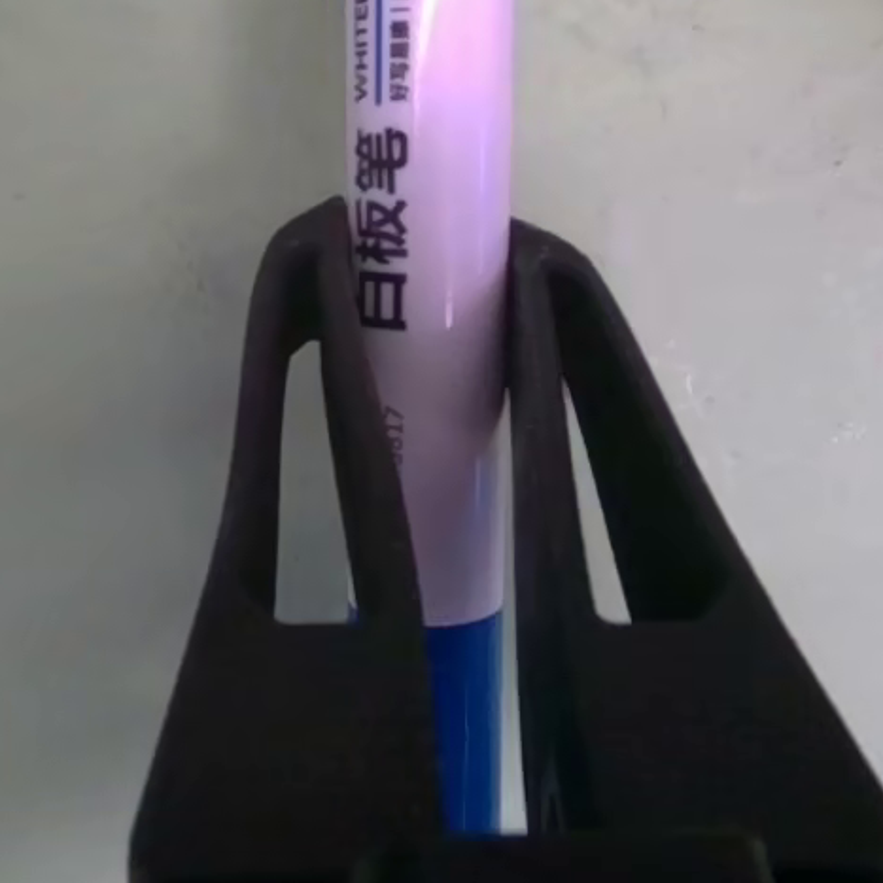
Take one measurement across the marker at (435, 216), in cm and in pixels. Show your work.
True span: about 1.5 cm
Endpoints: (351, 216), (510, 217)
Span in pixels = sqrt((510 - 351)^2 + (217 - 216)^2) = 159 px
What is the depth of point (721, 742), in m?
0.070
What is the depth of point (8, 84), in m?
0.145
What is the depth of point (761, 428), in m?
0.147
